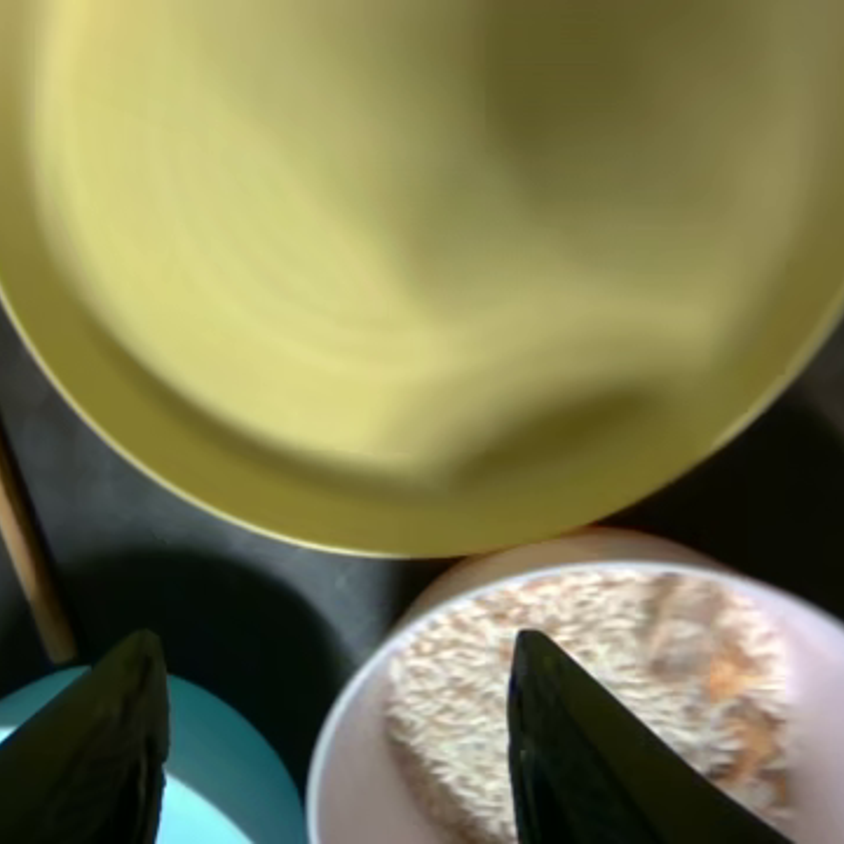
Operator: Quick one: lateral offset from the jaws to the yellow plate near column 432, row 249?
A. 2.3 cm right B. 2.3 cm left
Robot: A.
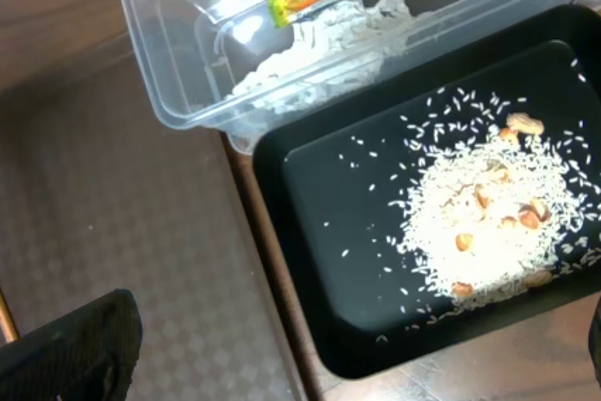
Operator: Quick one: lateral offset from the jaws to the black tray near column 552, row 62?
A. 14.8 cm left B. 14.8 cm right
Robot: B.
